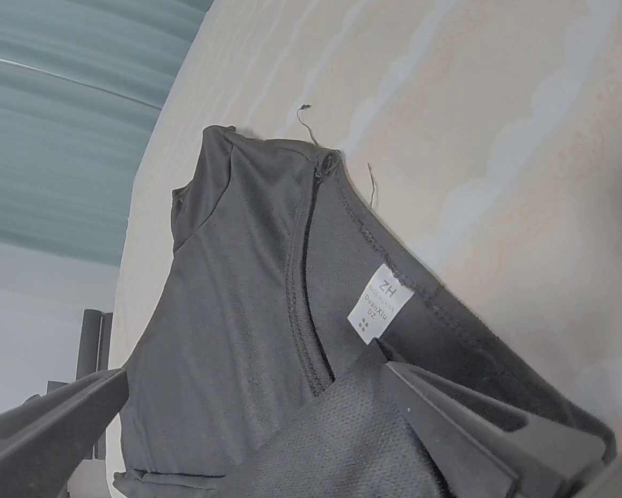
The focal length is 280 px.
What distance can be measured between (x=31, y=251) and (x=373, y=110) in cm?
286.0

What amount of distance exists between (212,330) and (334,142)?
0.179m

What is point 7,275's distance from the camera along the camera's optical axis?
141.7 centimetres

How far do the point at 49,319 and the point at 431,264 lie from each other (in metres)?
2.646

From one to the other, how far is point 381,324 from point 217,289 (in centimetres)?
16.0

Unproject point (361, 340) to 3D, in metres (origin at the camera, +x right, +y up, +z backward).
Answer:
(0.024, -0.041, -0.126)

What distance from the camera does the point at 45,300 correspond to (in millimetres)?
1603

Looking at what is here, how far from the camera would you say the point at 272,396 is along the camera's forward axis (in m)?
0.155

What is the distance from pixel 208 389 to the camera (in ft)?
0.698

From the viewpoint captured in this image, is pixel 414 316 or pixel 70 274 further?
pixel 70 274

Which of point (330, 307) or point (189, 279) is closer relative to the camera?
point (330, 307)

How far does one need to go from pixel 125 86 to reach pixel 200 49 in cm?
86.0

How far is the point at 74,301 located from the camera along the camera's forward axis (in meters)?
1.790

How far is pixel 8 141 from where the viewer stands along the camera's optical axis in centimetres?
101.0

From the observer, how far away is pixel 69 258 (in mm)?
1935

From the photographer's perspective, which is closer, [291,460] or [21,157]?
[291,460]

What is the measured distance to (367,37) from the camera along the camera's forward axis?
0.157 metres

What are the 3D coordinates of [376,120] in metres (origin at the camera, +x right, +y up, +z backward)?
(0.038, 0.069, -0.145)

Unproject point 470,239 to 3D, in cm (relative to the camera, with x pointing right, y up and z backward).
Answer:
(6.1, 0.3, -10.2)

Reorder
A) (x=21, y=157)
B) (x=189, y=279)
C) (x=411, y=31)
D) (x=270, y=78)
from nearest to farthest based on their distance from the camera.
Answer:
(x=411, y=31)
(x=270, y=78)
(x=189, y=279)
(x=21, y=157)

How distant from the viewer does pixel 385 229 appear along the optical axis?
129mm

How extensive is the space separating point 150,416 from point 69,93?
173.2cm

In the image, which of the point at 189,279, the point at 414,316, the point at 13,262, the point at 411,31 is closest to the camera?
the point at 414,316
